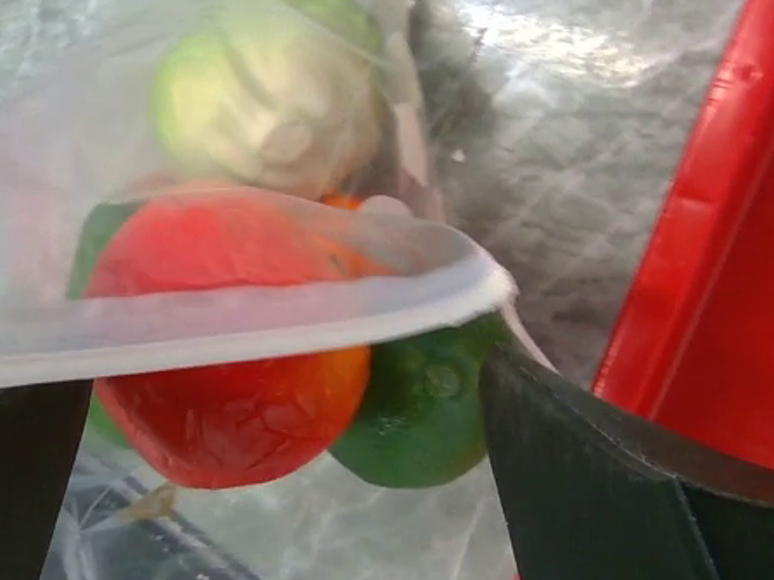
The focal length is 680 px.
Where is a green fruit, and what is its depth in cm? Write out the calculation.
Location: (268, 100)
Edge pixels: (164, 59), (385, 99)
Size in the image = √((385 − 164)² + (99 − 59)²) = 225 px
Real size ≈ 8.5 cm
Distance = focal length × real size / size in the image = 680 × 8.5 / 225 = 25.7 cm
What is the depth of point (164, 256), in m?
0.167
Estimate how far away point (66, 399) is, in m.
0.137
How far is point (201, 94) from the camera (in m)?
0.240
